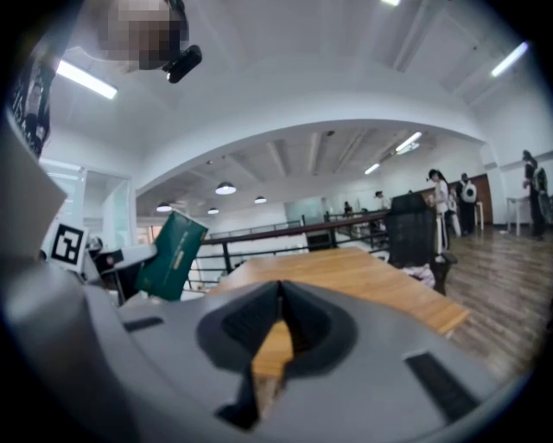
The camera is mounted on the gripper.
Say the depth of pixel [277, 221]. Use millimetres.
6711 mm

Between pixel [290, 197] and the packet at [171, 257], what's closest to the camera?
the packet at [171, 257]

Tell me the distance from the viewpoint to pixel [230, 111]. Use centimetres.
147.7 cm

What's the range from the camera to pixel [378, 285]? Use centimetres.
43.8 cm

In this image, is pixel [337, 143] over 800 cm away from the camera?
no

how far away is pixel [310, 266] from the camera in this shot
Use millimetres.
818 mm

